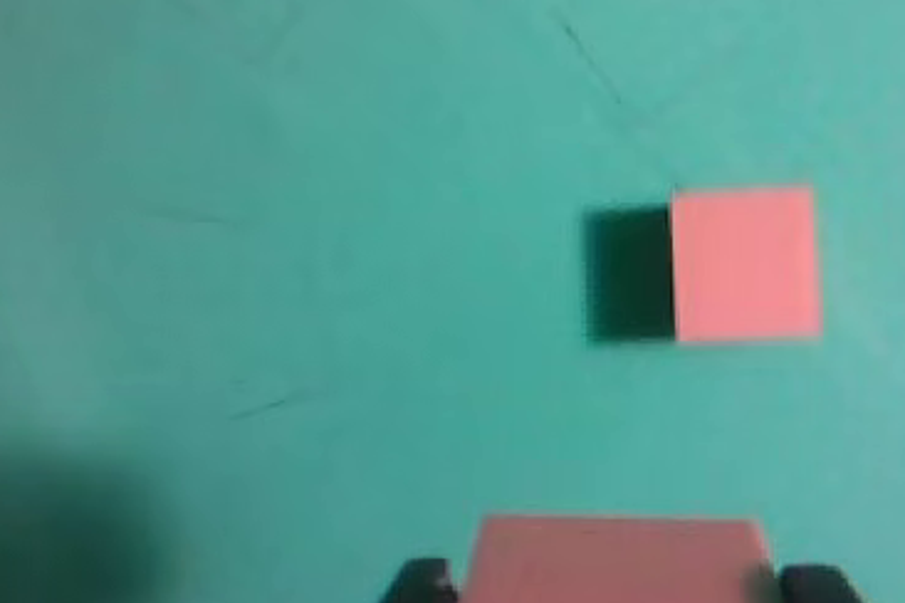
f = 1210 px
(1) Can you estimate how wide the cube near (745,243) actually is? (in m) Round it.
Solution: 0.03 m
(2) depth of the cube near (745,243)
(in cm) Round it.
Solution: 25 cm
